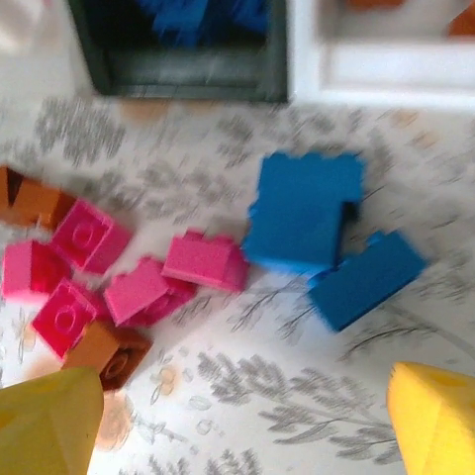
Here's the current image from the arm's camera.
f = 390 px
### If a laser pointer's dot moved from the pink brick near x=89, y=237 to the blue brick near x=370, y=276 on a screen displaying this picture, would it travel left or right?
right

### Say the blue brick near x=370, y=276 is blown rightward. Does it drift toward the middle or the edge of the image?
the edge

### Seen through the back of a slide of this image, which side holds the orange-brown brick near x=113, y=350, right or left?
right

